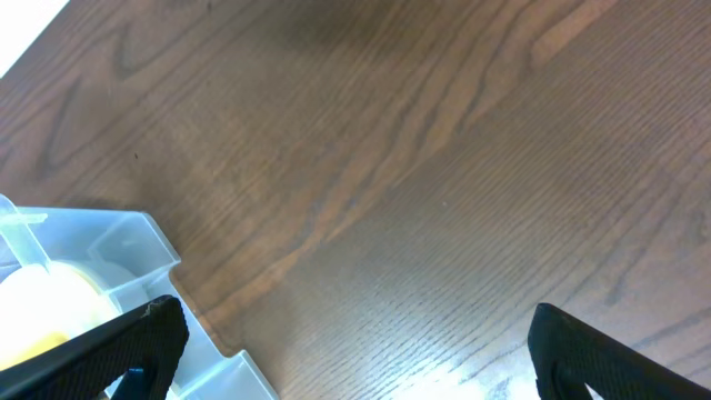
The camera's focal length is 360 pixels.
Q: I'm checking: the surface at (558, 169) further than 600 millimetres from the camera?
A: no
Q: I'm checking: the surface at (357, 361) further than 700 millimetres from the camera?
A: no
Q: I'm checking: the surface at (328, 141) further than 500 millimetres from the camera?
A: no
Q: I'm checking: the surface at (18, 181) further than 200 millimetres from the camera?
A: yes
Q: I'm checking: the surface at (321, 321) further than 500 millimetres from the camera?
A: no
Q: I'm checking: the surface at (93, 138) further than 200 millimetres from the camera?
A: yes
